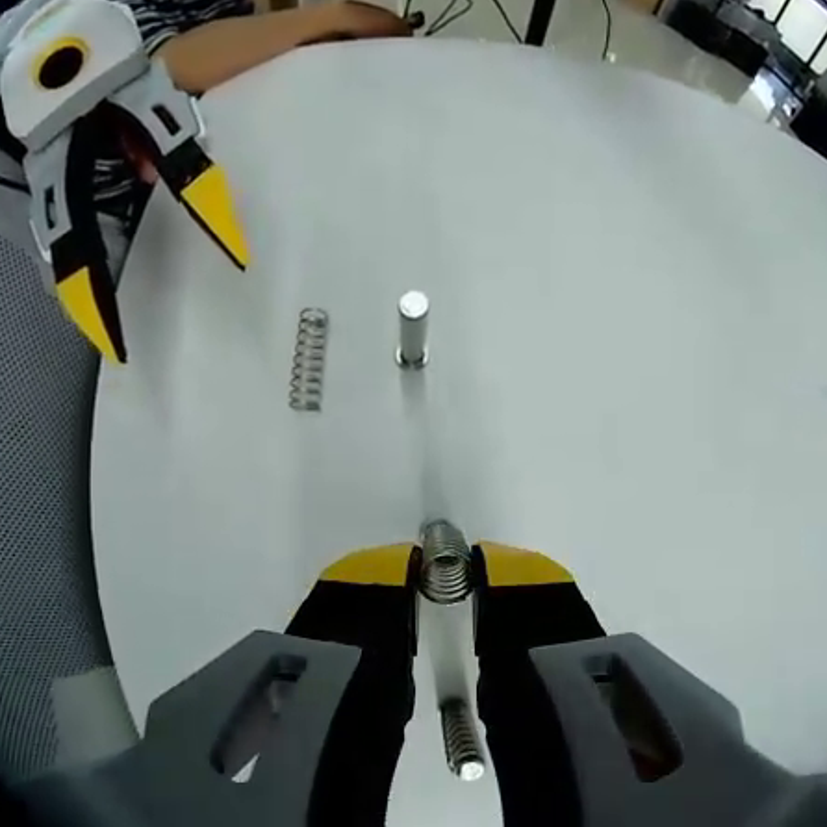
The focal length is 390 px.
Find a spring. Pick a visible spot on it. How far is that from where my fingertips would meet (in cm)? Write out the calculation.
Where the fingertips would meet: at (444, 556), depth ≈ 12.5 cm
Spring: at (308, 368), depth ≈ 19.6 cm
Ahead = object depth - fingertip depth = 19.6 - 12.5 = 7.1 cm
Right of the fingertips ≈ -6.8 cm
Down from the fingertips ≈ -6.6 cm
Total distance = √(ahead² + right² + down²) = √(7.1² + (-6.8)² + (-6.6)²) = 11.8 cm
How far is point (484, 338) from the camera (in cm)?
20.9
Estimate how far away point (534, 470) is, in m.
0.187
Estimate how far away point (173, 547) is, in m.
0.161
